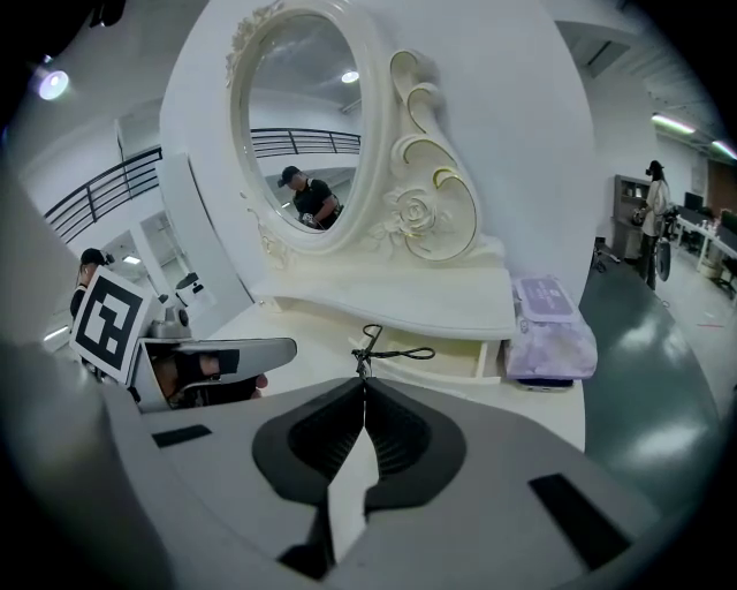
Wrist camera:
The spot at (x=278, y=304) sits 0.512 m from the camera.
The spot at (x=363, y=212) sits 0.280 m from the camera.
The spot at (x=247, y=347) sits 0.121 m from the camera.
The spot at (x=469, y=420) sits 0.051 m from the camera.
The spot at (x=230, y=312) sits 1.157 m from the camera.
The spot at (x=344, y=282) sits 0.343 m from the camera.
